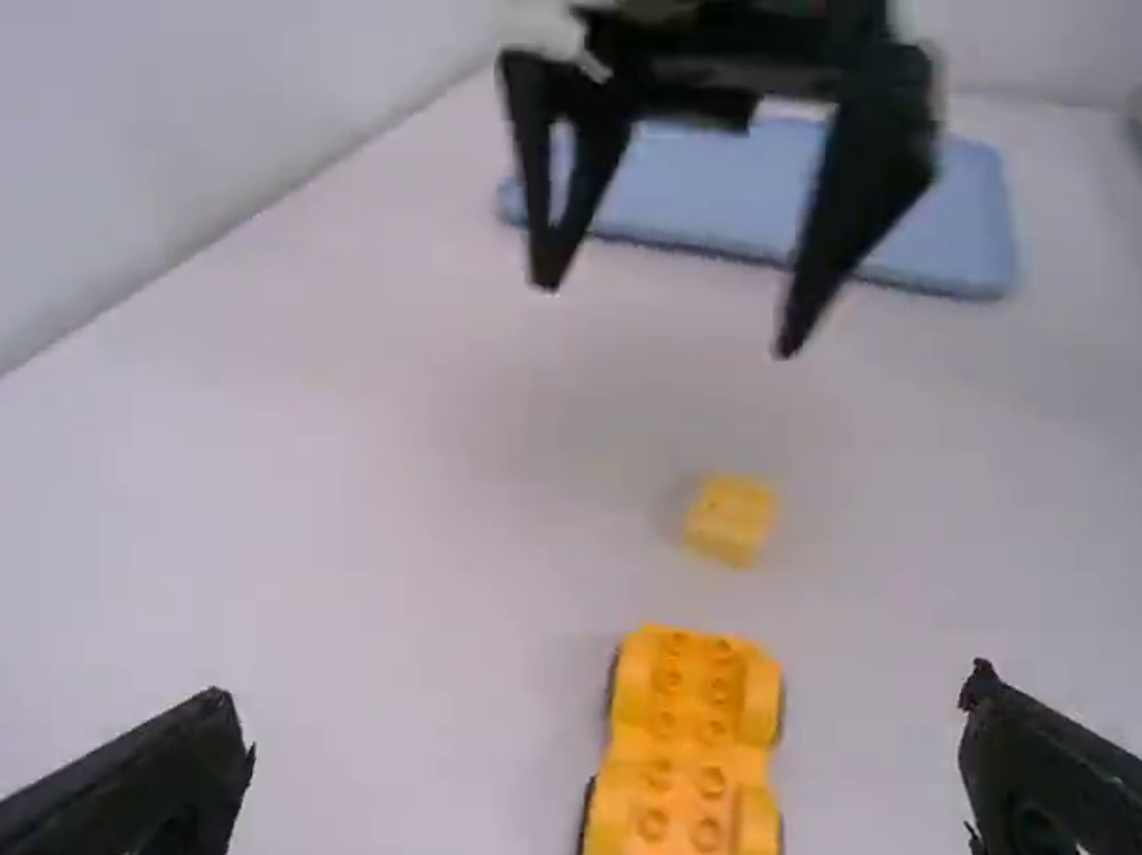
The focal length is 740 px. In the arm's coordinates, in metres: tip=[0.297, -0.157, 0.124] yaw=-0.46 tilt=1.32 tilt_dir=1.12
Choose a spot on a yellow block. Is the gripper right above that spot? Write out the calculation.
Yellow block: at (734, 518)
Where the gripper would land: below the image
Error right in the image ≈ 0.050 m
Error up in the image ≈ 0.174 m
Image right, in the arm's axes = (cos(yaw), sin(yaw)) = (cos(-0.46), sin(-0.46)) = (0.896, -0.444)
Image up, in the arm's axes = (-sin(yaw), cos(yaw)) = (0.444, 0.896)
Move = error right × image right + error up × image up = 0.050 × (0.896, -0.444) + 0.174 × (0.444, 0.896) = (0.122, 0.134) m
Target = tip + move = (0.297, -0.157) + (0.122, 0.134) = (0.419, -0.023) m
Distance to move = √(0.122² + 0.134²) = 0.181 m
Lined up (within 0.02 m)? 0.181 ≥ 0.02, so no
